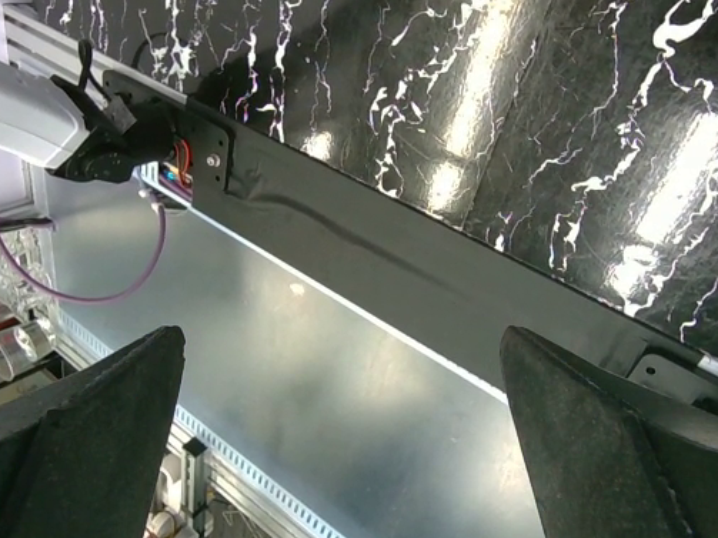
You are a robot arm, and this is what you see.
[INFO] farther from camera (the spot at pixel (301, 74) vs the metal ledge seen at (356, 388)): The metal ledge seen at (356, 388).
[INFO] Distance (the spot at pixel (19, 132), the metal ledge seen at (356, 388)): 38.9cm.
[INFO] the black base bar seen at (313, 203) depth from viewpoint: 53.1cm.
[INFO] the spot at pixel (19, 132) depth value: 41.5cm.
